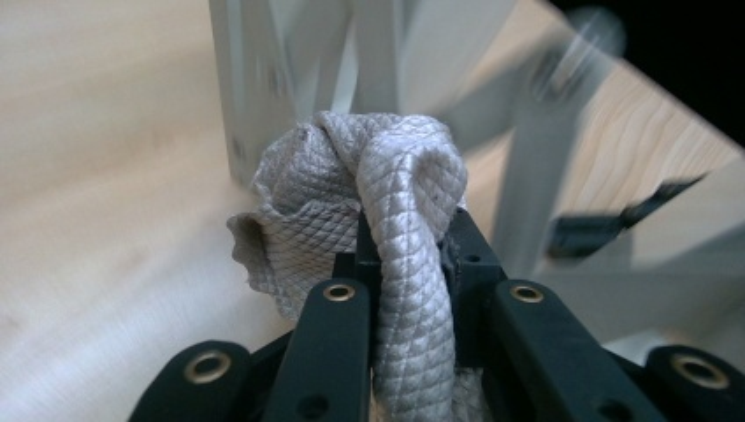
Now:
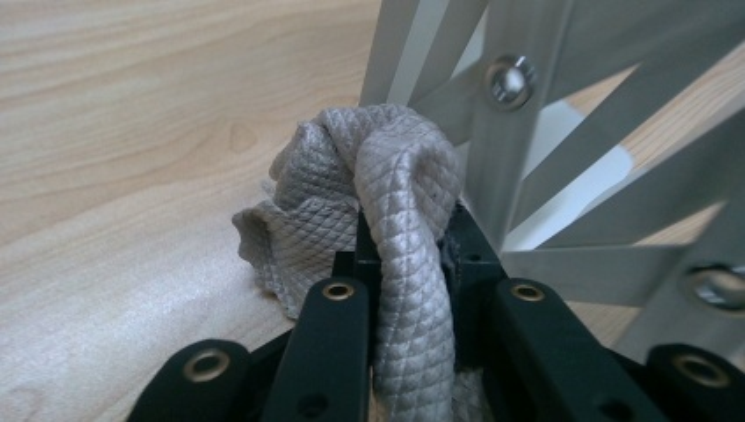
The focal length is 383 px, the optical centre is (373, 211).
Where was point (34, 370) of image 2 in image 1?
[10, 307]
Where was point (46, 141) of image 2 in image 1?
out of view
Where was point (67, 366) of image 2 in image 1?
[36, 304]
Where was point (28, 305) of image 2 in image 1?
[0, 265]
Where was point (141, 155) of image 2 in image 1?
[82, 157]
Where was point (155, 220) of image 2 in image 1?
[97, 202]
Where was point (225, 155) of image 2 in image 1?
[151, 153]
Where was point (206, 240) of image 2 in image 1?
[138, 213]
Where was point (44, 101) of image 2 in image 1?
out of view
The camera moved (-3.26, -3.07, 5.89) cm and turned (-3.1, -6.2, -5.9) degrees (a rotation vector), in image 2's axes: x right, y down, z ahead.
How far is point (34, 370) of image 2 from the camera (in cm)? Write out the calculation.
Same point in image 1: (10, 307)
Lens distortion: small
With the camera's turn undone = (10, 307) rotated by (3.1, 6.2, 5.9) degrees = (78, 246)
Parallax in y = 246 - 370 = -124 px
Pixels from centre = 246 - 211 = 35 px
Depth = (focal length · move down - pixels from centre · move ahead) / parallax = (383 · (-3.07) - 35 · 5.89) / (-124) = (-1175.81 - 206.15) / (-124) = -1381.96 / (-124) = 11.1 cm
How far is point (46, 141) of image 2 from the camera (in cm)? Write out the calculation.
Same point in image 1: out of view, so can't triangulate
Depth by eye ≈ 14.2 cm
